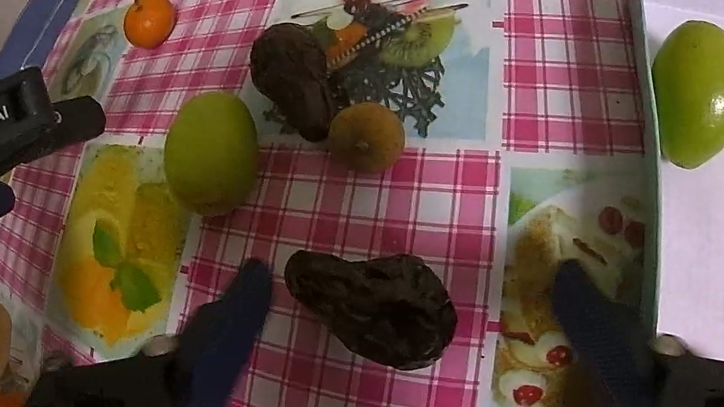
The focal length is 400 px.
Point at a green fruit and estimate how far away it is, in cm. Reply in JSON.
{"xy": [700, 81], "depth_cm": 10.1}
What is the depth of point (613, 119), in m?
0.139
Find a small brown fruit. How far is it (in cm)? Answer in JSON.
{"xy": [365, 138], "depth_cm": 13.2}
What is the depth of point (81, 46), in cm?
24.9
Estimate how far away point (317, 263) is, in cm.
11.1
